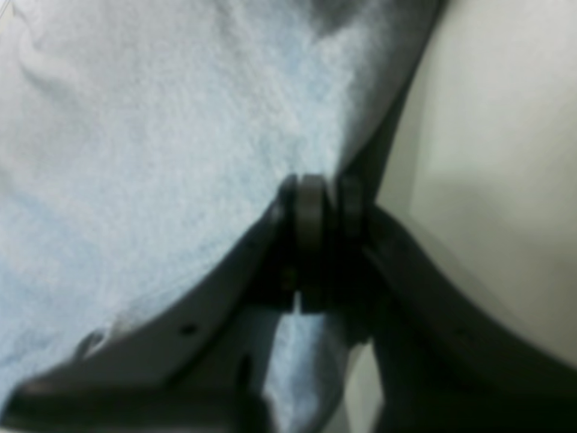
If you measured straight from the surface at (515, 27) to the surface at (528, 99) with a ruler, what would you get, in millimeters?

~22 mm

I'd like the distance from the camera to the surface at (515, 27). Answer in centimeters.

~8.7 cm

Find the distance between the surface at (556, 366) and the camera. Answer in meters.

~0.047 m

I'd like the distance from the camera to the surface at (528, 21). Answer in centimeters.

~8.5 cm

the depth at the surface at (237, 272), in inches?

~3.0 in

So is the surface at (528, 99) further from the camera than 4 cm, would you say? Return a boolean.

True

